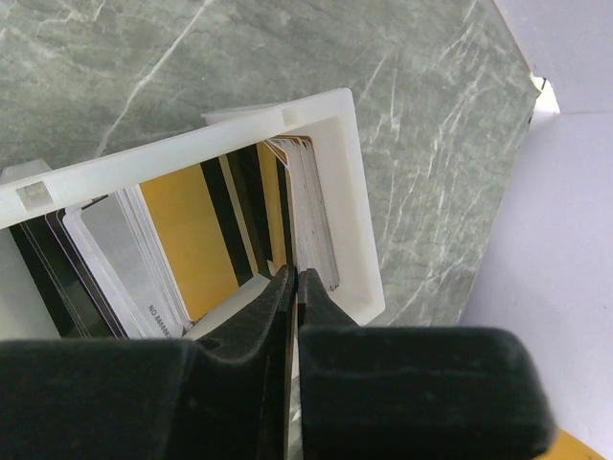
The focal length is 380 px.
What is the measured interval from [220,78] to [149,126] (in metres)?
0.05

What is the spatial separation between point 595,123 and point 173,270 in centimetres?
50.2

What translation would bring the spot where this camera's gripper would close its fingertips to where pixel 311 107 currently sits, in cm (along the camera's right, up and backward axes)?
(0.2, 6.4, 0.0)

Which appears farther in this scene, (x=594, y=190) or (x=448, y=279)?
(x=594, y=190)

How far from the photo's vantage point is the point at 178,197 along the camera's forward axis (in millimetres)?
186

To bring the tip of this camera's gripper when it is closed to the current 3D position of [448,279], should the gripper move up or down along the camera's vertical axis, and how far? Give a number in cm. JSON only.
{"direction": "down", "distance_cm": 3.8}

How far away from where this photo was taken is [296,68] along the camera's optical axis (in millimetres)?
235

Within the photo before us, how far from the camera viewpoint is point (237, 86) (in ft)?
0.70

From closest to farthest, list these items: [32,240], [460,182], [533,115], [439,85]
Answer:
[32,240] → [439,85] → [460,182] → [533,115]

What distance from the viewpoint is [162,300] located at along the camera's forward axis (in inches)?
7.41

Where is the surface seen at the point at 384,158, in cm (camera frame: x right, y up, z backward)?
(5.6, 5.4, -29.9)

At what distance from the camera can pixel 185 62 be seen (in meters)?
0.19

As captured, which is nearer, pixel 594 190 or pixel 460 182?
pixel 460 182

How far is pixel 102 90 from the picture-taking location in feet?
0.57

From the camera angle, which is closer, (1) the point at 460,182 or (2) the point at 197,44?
(2) the point at 197,44

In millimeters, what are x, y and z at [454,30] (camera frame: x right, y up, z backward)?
(120, 168, -319)

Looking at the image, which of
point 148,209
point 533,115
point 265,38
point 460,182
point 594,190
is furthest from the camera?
point 533,115

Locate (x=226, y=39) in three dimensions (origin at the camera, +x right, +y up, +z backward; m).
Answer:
(-0.048, 0.103, -0.205)

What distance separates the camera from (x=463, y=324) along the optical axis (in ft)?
1.57

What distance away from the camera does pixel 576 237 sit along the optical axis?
42.0 centimetres

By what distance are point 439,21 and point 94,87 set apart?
0.867 ft

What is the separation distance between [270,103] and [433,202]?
0.627ft

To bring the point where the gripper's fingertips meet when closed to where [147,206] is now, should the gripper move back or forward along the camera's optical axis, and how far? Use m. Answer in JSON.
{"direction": "forward", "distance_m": 0.027}

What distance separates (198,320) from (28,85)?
0.13 meters

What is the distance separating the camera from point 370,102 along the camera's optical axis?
0.28 metres

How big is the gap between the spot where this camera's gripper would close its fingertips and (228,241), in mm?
72

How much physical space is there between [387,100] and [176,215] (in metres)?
0.18
